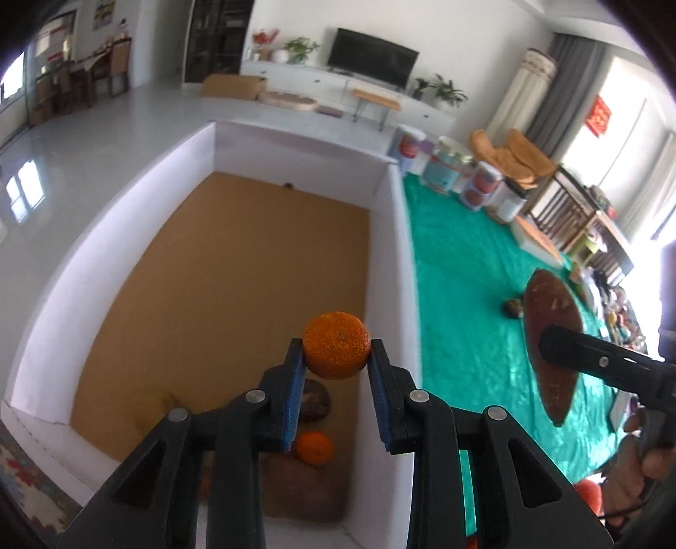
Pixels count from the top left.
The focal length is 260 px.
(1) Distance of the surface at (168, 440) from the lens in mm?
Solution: 51 mm
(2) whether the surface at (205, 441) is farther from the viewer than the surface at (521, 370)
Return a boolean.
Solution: False
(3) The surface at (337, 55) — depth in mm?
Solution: 1951 mm
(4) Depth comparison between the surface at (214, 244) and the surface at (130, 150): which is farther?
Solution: The surface at (130, 150)
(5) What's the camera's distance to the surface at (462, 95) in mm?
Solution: 2042 mm
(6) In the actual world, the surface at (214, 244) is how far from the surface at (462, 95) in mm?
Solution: 3033 mm
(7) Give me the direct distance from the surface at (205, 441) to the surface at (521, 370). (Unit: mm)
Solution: 431 mm
